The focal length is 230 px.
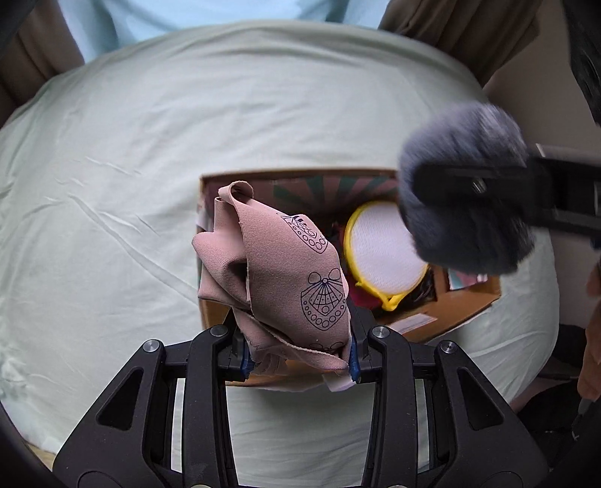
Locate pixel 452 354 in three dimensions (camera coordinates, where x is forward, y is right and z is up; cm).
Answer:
(6.0, 5.3, -4.2)

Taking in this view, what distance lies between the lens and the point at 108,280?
0.641 feet

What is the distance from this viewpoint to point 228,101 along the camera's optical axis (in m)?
0.308

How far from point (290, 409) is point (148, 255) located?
23.3 cm

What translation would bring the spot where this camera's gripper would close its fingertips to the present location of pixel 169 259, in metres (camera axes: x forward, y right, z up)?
(0.088, -0.141, 0.007)

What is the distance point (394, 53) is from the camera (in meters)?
0.429

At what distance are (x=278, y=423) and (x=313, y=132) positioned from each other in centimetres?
37.8

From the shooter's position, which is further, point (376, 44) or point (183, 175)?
point (376, 44)

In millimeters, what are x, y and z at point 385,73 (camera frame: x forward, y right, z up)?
(402, 187, 357)

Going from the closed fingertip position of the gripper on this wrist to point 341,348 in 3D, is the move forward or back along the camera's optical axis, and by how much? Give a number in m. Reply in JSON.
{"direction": "back", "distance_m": 0.048}

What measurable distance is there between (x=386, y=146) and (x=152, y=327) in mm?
389

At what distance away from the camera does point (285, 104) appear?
319mm

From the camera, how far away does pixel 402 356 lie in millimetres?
64

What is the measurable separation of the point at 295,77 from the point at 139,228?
35.0cm

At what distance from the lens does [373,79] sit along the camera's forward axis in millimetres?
385

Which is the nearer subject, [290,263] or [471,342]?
[290,263]

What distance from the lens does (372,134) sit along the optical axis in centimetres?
32.3

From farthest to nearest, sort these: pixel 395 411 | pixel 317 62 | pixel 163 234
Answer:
pixel 317 62 > pixel 163 234 > pixel 395 411

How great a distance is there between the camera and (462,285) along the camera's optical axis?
9.84 inches

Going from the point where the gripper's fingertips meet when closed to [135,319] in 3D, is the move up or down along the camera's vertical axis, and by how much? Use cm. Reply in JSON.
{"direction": "down", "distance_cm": 5.7}

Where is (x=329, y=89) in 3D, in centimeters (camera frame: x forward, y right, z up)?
(34.9, 4.9, 25.4)

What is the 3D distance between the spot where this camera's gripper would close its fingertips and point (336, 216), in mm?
140

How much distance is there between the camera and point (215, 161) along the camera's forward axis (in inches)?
10.51

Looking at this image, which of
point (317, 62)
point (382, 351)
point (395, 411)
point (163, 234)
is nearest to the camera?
point (395, 411)

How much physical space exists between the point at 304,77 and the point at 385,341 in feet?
1.406

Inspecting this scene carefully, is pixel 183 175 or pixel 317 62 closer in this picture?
pixel 183 175

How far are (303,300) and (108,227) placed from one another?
280 mm
